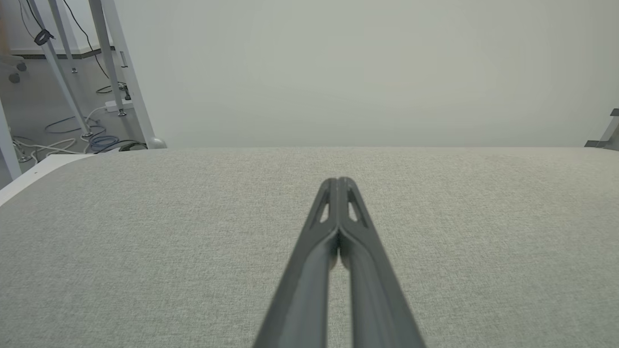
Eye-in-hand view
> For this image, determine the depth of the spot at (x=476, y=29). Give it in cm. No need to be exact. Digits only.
54
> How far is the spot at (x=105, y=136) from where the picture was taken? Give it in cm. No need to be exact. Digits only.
129
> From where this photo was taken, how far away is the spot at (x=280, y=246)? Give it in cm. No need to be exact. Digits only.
27
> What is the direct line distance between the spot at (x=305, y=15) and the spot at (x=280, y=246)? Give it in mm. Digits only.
475
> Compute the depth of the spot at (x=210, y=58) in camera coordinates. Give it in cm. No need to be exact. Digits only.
61
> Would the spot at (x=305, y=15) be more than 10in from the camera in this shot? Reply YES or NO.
YES
